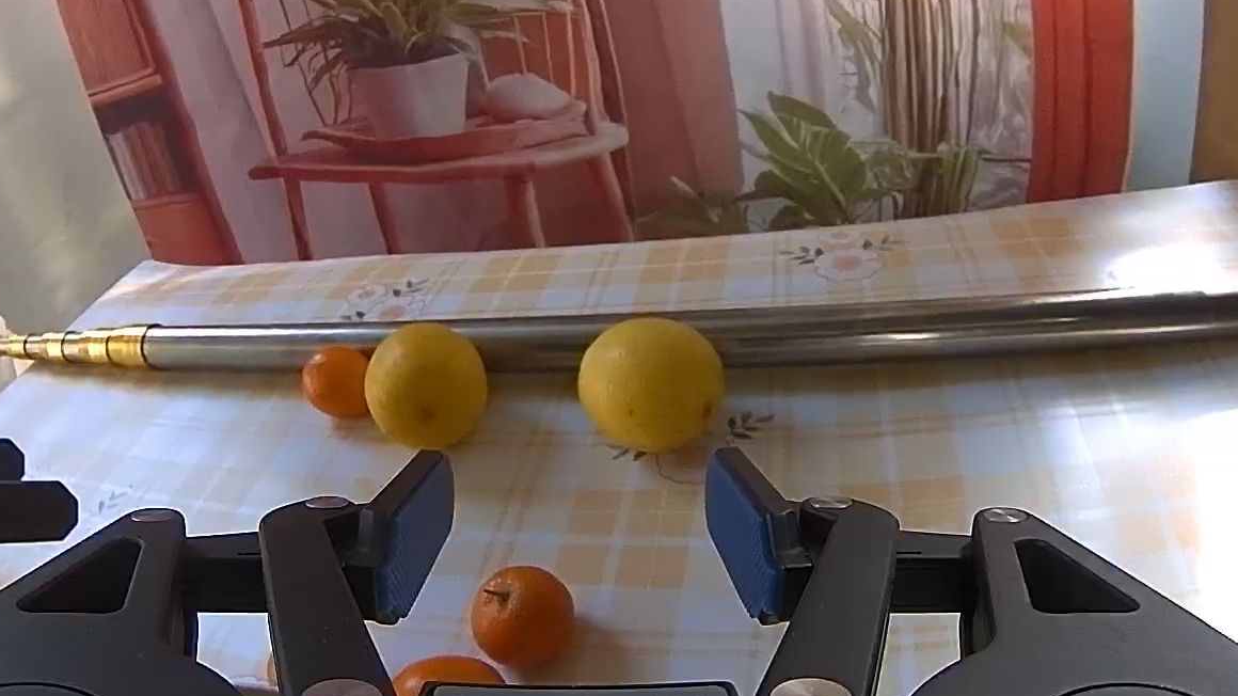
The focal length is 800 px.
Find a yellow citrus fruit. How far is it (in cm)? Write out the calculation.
Pixel: (647, 373)
Endpoints: (586, 351), (712, 414)
Size in the image = sqrt((712 - 586)^2 + (414 - 351)^2) = 141 px
Physical size: about 5.6 cm
Depth = focal length * physical size / size in the image = 800 * 5.6 / 141 = 31.8 cm
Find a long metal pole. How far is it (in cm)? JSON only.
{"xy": [783, 334], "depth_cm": 34.4}
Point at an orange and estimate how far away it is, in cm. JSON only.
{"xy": [522, 609], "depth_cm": 24.1}
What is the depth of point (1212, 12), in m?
0.41
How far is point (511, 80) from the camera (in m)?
0.77
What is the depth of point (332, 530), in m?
0.10
